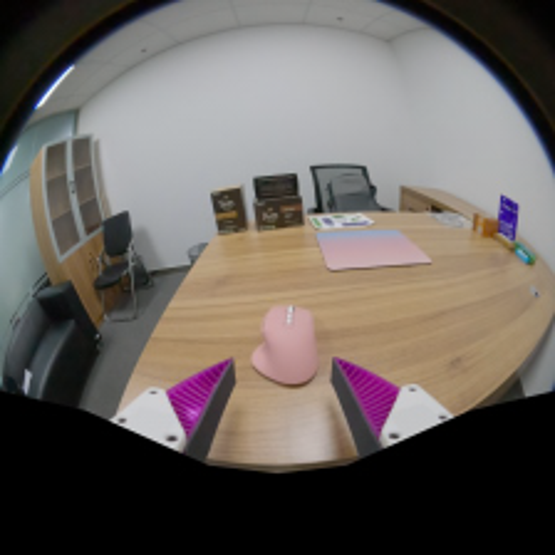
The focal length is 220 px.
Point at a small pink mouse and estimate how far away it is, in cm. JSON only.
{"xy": [288, 355], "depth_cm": 23.1}
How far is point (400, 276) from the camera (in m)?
0.382
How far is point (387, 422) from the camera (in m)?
0.067
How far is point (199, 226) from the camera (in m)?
1.916
